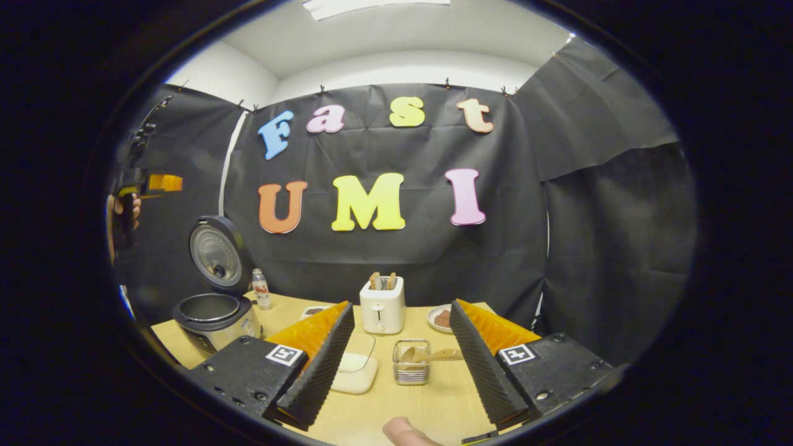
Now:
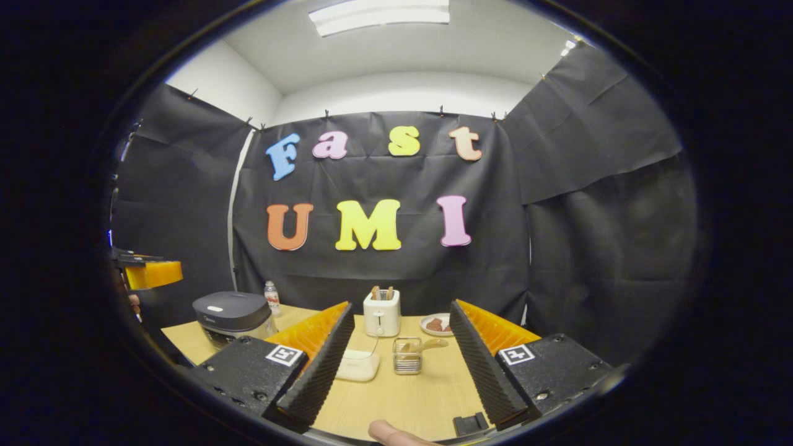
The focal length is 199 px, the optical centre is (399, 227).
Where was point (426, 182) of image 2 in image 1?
[433, 154]
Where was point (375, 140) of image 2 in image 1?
[375, 111]
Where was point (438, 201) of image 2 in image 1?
[447, 174]
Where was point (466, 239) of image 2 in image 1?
[479, 217]
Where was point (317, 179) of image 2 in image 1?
[312, 155]
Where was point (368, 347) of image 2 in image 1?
[366, 349]
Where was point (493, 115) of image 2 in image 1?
[503, 89]
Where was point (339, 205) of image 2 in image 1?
[336, 181]
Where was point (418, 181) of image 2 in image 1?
[424, 153]
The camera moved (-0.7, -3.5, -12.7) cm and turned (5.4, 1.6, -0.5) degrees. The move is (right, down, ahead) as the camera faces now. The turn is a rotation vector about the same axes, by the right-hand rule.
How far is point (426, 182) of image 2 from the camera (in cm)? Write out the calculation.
Same point in image 1: (433, 154)
Lens distortion: too large to triangulate
Depth by eye ≈ 111.9 cm
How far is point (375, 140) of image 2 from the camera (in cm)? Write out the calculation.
Same point in image 1: (375, 111)
Lens distortion: too large to triangulate
Depth by eye ≈ 118.2 cm
